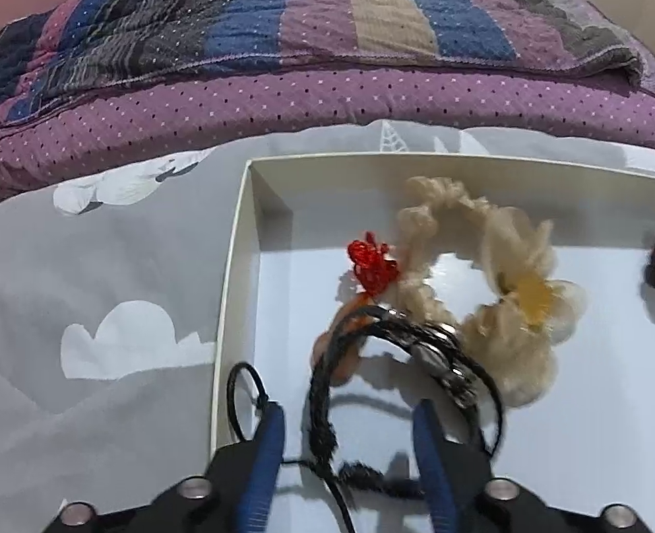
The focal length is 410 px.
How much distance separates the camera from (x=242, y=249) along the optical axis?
149 millimetres

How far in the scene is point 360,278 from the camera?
0.15m

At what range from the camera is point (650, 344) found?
0.14m

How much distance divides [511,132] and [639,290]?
0.12m

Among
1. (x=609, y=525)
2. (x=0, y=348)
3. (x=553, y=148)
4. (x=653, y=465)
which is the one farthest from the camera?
(x=553, y=148)

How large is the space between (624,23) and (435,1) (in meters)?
1.79

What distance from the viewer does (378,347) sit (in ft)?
0.49

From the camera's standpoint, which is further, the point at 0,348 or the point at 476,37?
the point at 476,37

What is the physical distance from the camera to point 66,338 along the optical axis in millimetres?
157

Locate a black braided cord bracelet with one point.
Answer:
[320,422]

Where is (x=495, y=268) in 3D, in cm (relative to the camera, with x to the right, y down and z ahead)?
(5.8, 0.0, 13.4)

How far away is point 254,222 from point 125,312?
0.226 feet

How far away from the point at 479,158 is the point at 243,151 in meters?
0.12

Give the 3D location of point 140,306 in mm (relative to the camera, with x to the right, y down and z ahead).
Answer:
(-81, 15, 164)

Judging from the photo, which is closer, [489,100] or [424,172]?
[424,172]

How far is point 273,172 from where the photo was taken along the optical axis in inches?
6.49

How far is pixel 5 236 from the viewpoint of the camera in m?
0.20

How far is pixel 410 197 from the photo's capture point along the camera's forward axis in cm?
16.9
